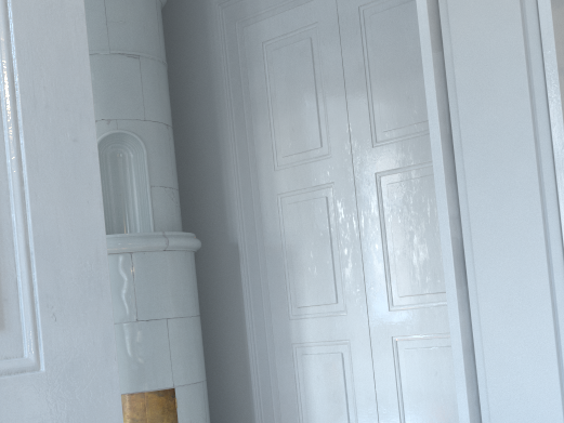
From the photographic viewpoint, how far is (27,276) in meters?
1.22

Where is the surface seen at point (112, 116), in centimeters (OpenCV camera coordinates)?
(-77, -43, 452)

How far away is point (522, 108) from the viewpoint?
7.62 feet

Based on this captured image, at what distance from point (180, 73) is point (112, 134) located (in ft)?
2.76

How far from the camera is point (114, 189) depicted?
458 cm

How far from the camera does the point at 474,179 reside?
7.94 feet

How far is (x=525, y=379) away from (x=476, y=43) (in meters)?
0.85

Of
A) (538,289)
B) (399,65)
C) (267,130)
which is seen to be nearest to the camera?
(538,289)

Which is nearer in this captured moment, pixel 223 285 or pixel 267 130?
pixel 267 130

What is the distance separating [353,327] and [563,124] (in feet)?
7.23

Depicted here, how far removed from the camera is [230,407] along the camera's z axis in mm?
4960

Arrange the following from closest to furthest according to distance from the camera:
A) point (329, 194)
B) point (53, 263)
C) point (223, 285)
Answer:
point (53, 263)
point (329, 194)
point (223, 285)

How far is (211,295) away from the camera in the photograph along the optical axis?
16.6 feet

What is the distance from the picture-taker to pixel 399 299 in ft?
13.4

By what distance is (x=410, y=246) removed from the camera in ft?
13.3

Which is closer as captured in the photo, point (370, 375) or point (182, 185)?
point (370, 375)

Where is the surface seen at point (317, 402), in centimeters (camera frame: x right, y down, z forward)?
(17, 89, 444)

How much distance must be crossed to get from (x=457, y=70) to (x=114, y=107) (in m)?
2.39

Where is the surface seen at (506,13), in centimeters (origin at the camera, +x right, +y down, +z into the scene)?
(55, -49, 236)

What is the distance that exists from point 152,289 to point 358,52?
1.41 m

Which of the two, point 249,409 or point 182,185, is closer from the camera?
point 249,409

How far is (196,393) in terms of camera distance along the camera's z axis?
4.51 m

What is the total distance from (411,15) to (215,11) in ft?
4.11
